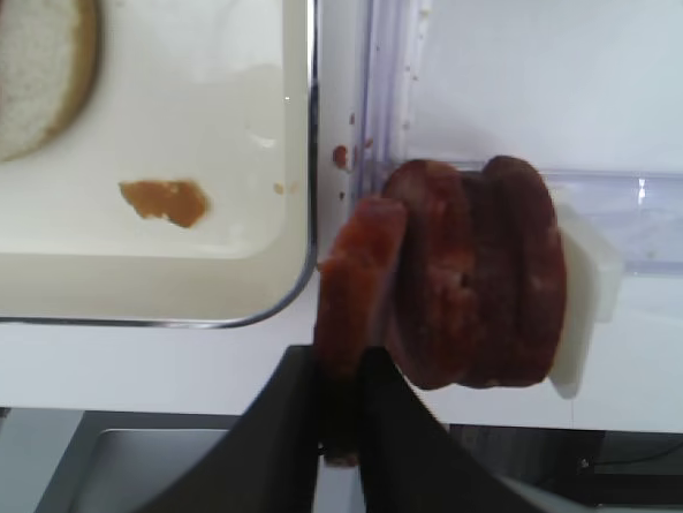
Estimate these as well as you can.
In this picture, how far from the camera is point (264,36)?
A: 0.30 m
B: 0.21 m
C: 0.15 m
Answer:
C
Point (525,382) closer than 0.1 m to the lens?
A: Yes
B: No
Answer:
B
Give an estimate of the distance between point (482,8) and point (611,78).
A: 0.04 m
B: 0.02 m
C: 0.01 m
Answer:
A
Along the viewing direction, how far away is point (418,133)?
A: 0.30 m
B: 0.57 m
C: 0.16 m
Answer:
C
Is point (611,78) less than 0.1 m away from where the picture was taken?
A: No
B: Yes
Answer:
A
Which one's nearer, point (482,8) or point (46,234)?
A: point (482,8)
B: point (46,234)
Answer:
A
